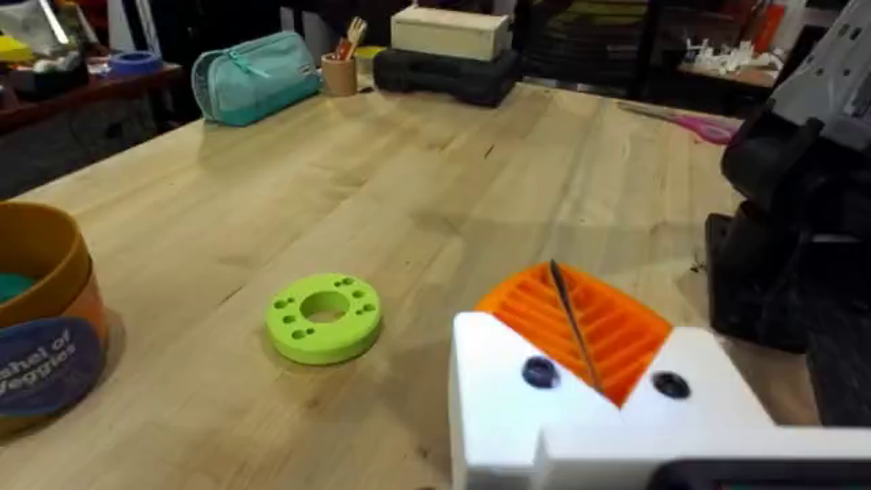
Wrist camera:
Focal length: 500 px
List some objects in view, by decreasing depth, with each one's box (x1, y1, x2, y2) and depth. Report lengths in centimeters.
blue tape roll: [109, 52, 163, 76], 122.4 cm
black case: [8, 61, 90, 102], 103.8 cm
wooden cup: [321, 53, 358, 97], 83.8 cm
black case: [373, 49, 520, 108], 83.5 cm
pink scissors: [618, 102, 738, 144], 79.7 cm
teal pencil case: [192, 31, 320, 127], 72.1 cm
green plastic ring: [265, 274, 381, 365], 40.6 cm
brown round container: [0, 203, 91, 328], 35.8 cm

